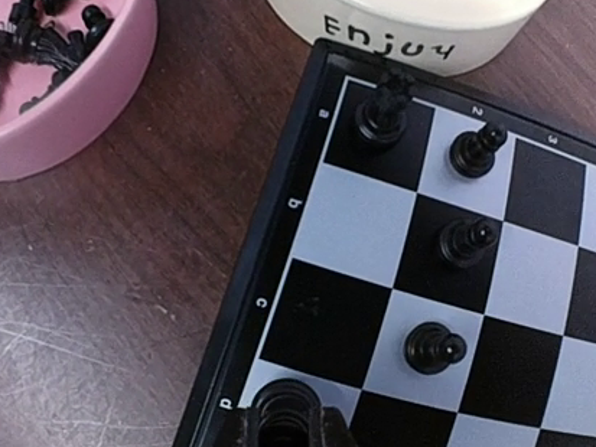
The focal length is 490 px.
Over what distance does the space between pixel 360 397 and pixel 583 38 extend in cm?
18.7

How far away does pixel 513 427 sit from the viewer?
0.14 metres

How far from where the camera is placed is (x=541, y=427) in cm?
13.9

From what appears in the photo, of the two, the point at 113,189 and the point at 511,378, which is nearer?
the point at 511,378

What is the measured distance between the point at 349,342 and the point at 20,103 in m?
0.14

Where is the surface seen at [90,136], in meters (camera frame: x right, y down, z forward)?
(-0.073, -0.030, 0.160)

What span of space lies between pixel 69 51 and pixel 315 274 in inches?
4.51

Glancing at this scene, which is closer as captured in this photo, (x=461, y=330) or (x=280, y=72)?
(x=461, y=330)

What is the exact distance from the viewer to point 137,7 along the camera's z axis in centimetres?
14.2

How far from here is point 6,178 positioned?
6.18 inches

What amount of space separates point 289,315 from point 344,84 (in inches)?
3.05

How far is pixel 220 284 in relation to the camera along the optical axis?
0.16 m

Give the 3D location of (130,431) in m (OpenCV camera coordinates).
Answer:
(-0.054, 0.070, 0.147)

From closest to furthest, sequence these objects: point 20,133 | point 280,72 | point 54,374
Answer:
point 20,133, point 54,374, point 280,72

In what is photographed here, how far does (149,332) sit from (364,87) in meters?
0.11

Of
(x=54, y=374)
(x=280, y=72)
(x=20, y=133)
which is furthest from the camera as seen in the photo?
(x=280, y=72)

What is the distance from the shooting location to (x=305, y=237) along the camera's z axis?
0.15 meters

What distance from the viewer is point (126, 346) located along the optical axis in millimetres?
153

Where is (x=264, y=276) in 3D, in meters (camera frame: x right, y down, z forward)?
(-0.010, 0.016, 0.144)

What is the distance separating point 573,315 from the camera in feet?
0.48

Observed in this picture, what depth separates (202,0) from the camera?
0.597 ft

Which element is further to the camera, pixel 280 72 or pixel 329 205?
pixel 280 72

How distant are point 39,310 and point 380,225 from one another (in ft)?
0.39
